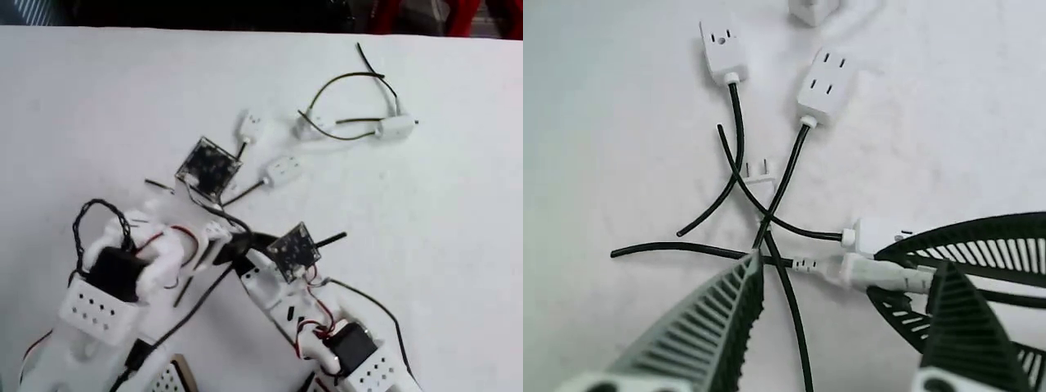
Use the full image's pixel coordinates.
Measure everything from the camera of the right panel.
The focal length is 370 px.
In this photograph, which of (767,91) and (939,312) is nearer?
(939,312)

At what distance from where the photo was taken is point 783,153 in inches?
9.76

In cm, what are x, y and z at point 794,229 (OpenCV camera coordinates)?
(0.6, 2.0, 22.5)

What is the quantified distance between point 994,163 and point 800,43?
0.152 metres

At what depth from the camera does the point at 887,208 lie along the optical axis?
229mm

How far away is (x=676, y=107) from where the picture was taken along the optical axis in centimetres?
26.9

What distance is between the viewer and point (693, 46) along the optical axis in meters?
0.280

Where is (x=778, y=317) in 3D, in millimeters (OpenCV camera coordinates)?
(-3, 72, 221)

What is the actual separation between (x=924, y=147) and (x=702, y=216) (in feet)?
0.485

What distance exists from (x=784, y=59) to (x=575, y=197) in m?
0.176

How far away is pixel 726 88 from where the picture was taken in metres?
0.267

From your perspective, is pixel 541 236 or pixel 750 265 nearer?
pixel 750 265

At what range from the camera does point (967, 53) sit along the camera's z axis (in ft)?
0.811

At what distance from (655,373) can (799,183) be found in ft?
0.570

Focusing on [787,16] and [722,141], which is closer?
[722,141]

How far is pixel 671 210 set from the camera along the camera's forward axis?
0.249m

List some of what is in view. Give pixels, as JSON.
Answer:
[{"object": "white plug", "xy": [879, 274]}]

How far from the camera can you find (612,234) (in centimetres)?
25.1
